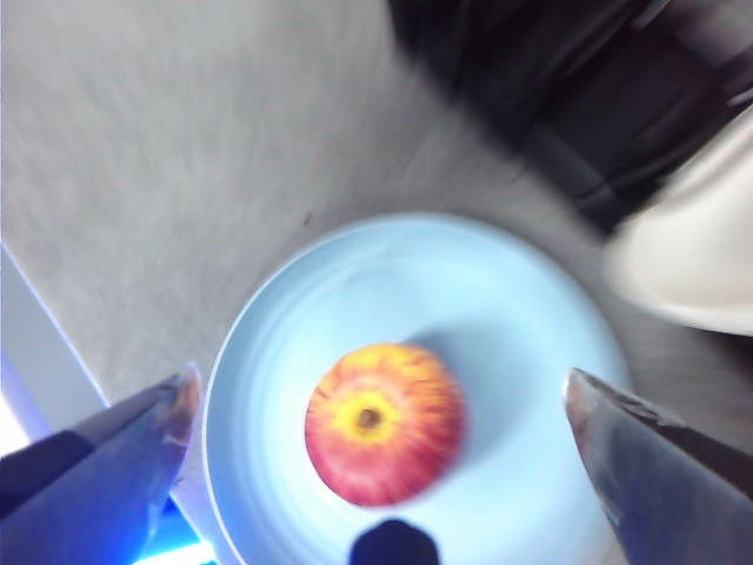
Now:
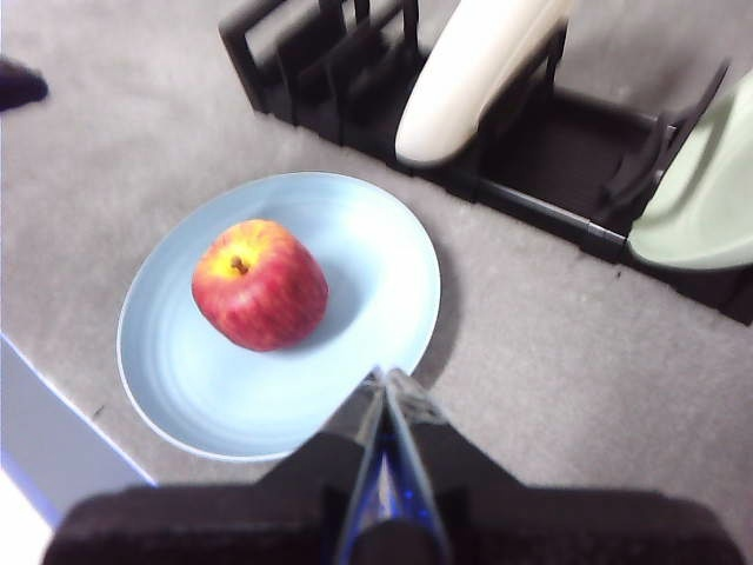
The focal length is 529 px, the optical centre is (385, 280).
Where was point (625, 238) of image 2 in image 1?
out of view
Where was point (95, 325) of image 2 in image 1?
[175, 358]
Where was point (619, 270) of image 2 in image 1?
out of view
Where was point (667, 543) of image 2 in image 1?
on the gripper
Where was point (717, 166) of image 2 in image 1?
out of view
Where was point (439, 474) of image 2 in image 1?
on the gripper
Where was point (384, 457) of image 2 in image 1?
on the gripper
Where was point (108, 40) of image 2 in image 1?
out of view
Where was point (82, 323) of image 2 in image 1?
[159, 350]
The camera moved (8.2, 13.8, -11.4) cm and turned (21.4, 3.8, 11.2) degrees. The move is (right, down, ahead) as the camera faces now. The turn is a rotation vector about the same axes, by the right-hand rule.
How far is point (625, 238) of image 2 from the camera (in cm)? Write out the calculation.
In image 1: out of view, so can't triangulate
Depth ≈ 30.9 cm
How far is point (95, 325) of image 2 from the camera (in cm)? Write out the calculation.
In image 1: (175, 358)
Lens distortion: small
Corrected for the turn = (175, 358) rotated by (-21.4, -3.8, -11.2) degrees = (140, 643)
Parallax in y = 643 - 325 = 318 px
Pixels from centre = 643 - 280 = 363 px
Depth = (focal length · move down - pixels from centre · move ahead) / parallax = (529 · 13.8 - 363 · (-11.4)) / 318 = (7300.2 - (-4138.2)) / 318 = 11438.4 / 318 = 36.0 cm
